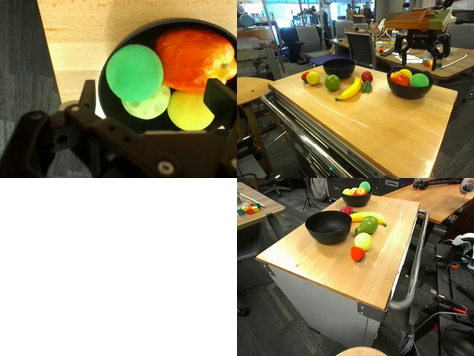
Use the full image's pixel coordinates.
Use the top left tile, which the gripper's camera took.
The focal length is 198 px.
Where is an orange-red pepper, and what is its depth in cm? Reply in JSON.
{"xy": [190, 60], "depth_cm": 18.9}
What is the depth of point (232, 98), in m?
0.125
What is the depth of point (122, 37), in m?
0.259
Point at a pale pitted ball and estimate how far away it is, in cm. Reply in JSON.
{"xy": [150, 106], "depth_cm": 23.1}
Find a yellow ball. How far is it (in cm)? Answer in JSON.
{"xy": [188, 111], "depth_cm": 23.6}
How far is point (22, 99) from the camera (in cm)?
142.6
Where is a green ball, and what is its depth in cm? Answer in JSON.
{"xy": [134, 71], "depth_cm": 18.7}
